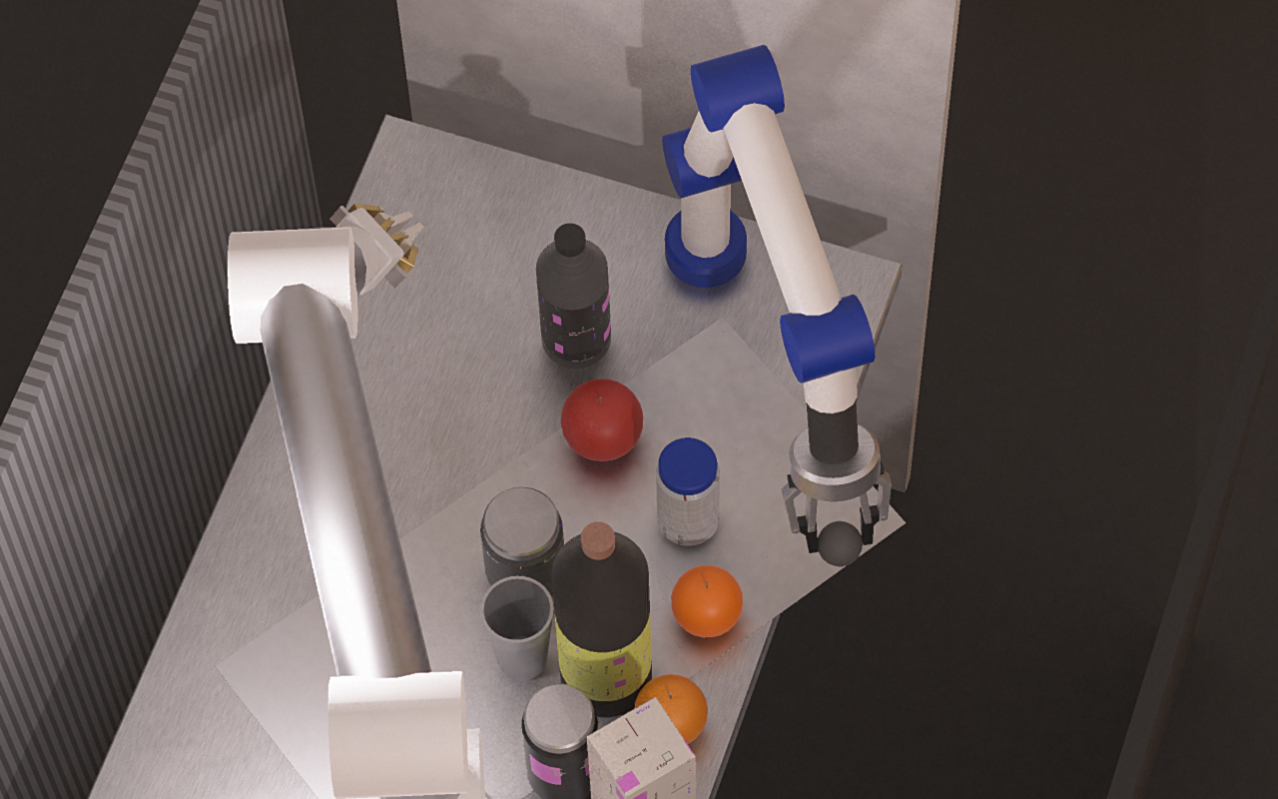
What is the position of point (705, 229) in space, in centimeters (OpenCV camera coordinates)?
(6.6, -16.8, 381.6)

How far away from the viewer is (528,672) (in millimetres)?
3678

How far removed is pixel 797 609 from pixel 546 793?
904 mm

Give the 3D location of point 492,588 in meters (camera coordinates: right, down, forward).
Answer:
(-0.137, 0.177, 3.617)

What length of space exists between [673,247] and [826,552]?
1.363ft

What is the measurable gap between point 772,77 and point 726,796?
3.887 feet

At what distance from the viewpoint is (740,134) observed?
3.44 m

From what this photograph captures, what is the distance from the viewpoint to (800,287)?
3426mm

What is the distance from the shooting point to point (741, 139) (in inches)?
135.45

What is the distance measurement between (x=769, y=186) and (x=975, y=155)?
1350 mm

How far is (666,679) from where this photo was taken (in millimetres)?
3632

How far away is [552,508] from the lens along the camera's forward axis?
366.2 cm

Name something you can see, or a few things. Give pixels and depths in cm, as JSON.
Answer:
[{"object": "ball", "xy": [840, 543], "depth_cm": 361.2}, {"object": "jar", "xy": [521, 535], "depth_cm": 364.9}]

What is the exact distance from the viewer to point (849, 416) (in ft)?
11.45

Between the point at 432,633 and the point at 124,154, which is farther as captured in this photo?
the point at 124,154

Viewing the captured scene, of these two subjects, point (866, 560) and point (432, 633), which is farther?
point (866, 560)

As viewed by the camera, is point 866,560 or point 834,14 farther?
point 866,560

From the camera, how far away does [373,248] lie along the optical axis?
3.56m
